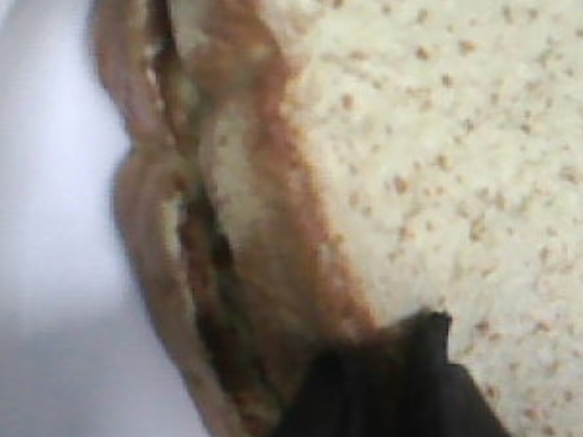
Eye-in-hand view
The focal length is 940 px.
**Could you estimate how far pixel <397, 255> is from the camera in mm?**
Approximately 123 millimetres.

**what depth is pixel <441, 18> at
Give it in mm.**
Its depth is about 127 millimetres.

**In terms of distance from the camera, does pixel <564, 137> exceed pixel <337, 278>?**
Yes.

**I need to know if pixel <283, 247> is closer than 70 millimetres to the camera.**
No.

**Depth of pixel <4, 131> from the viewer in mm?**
That's 131 millimetres.

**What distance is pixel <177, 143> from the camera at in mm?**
131 millimetres.

